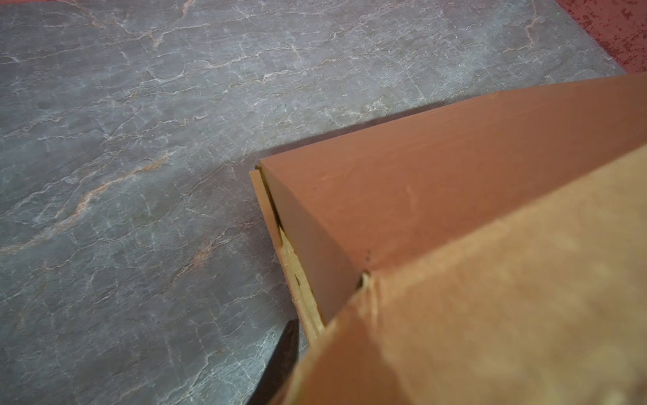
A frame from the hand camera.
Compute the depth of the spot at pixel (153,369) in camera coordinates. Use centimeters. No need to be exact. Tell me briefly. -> Looks like 17 cm.
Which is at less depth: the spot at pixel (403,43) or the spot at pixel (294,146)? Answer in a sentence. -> It looks like the spot at pixel (294,146) is nearer.
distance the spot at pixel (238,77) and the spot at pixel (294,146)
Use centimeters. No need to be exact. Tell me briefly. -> Estimated: 11 cm.
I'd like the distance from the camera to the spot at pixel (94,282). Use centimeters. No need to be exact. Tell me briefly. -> 18 cm or so.
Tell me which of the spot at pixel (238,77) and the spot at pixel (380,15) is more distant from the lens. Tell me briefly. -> The spot at pixel (380,15), I'd say.
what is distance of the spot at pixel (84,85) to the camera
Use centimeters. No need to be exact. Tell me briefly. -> About 24 cm from the camera.
